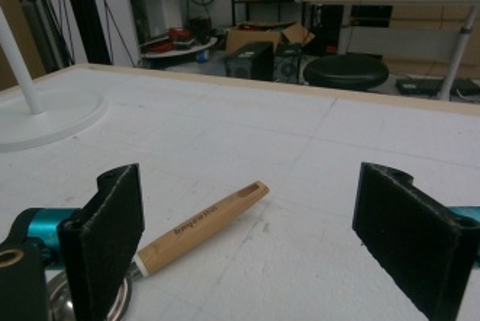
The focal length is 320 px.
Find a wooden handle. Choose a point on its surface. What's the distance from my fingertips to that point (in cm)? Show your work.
Where the fingertips would meet: at (240, 195), depth ≈ 11.2 cm
Wooden handle: at (199, 227), depth ≈ 23.8 cm
Ahead = object depth - fingertip depth = 23.8 - 11.2 = 12.6 cm
Right of the fingertips ≈ -2.1 cm
Down from the fingertips ≈ 3.3 cm
Distance = √(ahead² + right² + down²) = √(12.6² + (-2.1)² + 3.3²) = 13.2 cm
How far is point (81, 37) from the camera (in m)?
1.422
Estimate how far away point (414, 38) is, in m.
1.649
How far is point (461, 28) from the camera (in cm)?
149.2
